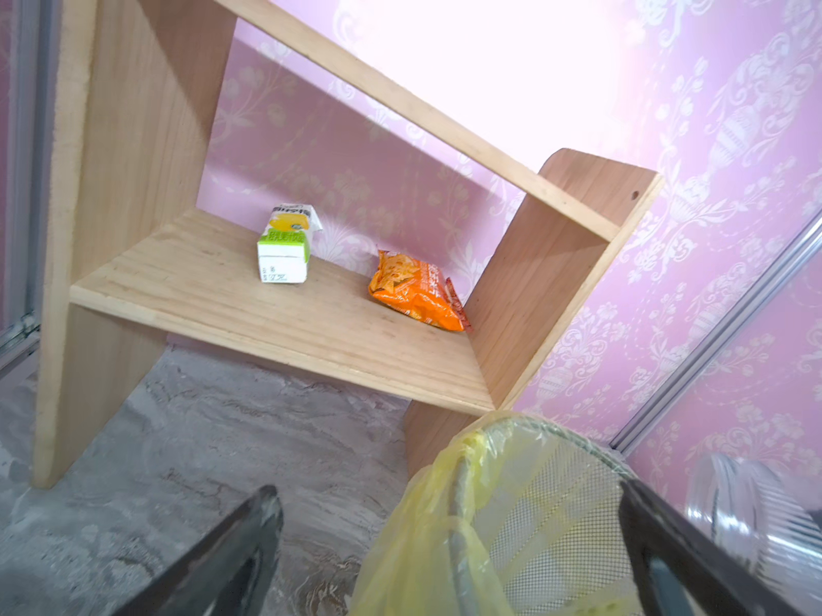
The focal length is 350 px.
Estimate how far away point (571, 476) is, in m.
0.31
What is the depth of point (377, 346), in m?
0.37
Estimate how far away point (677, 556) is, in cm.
7.2
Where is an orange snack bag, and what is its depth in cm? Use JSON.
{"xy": [406, 285], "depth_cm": 43.1}
